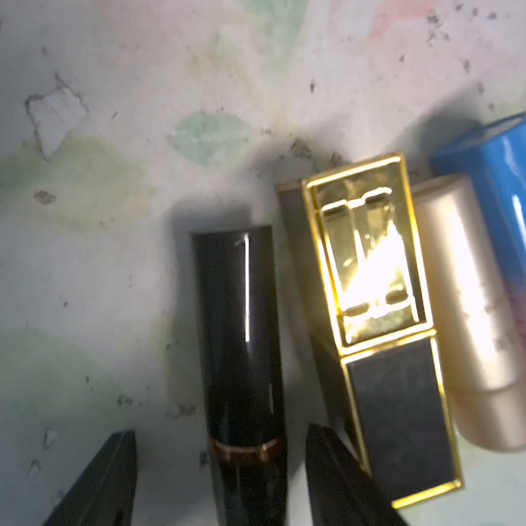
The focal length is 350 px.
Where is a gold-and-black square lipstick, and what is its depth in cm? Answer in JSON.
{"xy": [347, 209], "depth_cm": 7.2}
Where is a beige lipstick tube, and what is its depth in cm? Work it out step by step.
Pixel: (482, 356)
Opposite edges: (431, 180), (507, 451)
Size in the image = √((507 - 431)² + (451 - 180)²) = 281 px
True size ≈ 6.4 cm
Distance = focal length × true size / size in the image = 350 × 6.4 / 281 = 8.0 cm
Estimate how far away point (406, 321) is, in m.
0.076
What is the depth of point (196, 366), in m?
0.094
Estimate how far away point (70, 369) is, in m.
0.092
